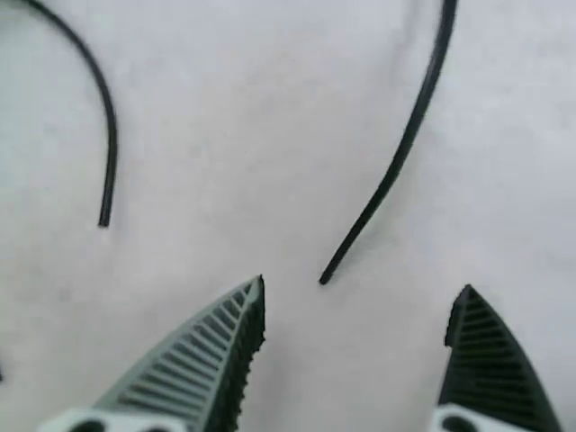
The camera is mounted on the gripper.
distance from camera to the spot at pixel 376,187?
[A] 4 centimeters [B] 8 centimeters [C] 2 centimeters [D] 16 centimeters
D
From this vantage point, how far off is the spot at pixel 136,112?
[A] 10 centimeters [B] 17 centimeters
B
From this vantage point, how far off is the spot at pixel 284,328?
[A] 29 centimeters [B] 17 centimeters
B
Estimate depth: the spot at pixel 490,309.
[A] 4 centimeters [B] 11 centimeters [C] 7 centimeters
B
